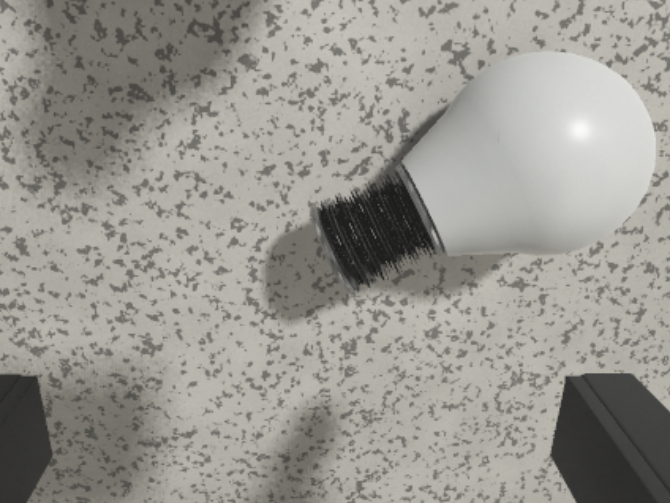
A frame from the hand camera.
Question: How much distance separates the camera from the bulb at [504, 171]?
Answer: 114 mm

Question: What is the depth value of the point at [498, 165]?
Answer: 115 mm

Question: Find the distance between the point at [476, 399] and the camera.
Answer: 196 mm

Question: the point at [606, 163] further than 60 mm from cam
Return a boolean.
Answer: true

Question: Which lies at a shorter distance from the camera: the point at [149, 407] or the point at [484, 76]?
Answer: the point at [484, 76]

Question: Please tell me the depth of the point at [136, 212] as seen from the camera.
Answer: 157 mm

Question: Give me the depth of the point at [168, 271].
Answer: 166 mm

